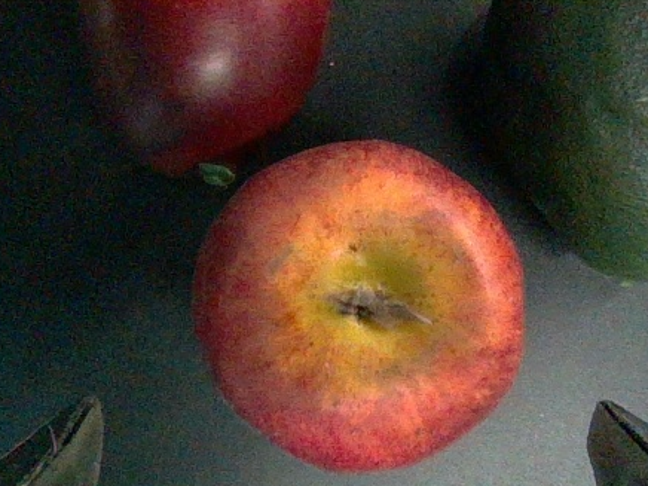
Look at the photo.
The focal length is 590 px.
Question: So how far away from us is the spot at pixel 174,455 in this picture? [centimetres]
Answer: 17.5

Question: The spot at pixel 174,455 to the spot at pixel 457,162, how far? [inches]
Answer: 4.9

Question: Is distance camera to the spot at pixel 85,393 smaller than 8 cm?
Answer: No

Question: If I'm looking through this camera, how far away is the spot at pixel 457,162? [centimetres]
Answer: 18.9

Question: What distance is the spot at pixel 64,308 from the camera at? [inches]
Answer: 7.0

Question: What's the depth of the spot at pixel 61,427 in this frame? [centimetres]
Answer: 8.4

